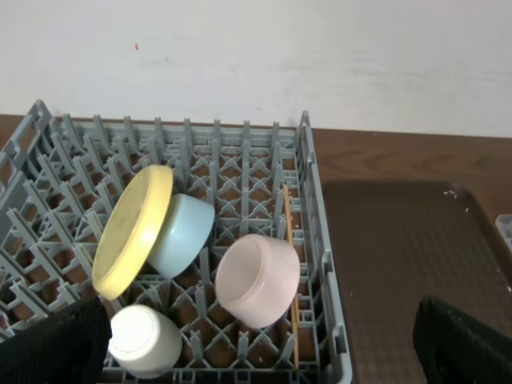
Give me the fingertip distance to the yellow plate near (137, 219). Report lengths in m. -> 0.327 meters
